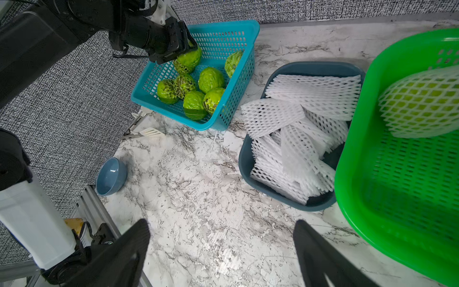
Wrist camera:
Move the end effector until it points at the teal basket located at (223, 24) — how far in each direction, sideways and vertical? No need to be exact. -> 0 cm left / 15 cm up
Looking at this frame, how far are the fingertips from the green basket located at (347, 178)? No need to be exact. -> about 19 cm
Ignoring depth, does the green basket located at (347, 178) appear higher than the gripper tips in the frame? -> yes
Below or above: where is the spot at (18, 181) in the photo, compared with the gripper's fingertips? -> above
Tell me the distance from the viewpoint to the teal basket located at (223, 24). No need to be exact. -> about 40 cm
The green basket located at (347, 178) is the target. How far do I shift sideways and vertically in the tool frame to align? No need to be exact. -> 15 cm right / 4 cm down
